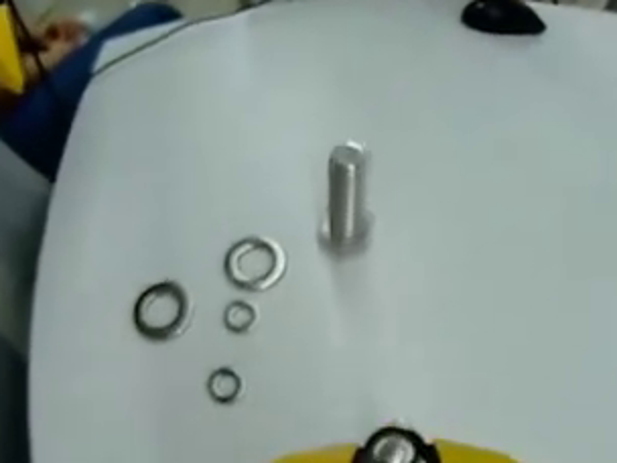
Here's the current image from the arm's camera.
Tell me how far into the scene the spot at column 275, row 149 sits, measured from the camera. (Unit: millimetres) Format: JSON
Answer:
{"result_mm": 310}
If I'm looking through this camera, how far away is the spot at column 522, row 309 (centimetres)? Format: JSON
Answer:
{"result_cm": 22.0}
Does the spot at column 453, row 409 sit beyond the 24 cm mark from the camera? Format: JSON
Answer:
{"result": false}
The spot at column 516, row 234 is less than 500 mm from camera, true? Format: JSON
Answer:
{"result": true}
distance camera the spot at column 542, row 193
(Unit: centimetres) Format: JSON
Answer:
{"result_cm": 27.4}
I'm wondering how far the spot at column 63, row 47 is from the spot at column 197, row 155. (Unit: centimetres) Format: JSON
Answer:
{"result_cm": 64.5}
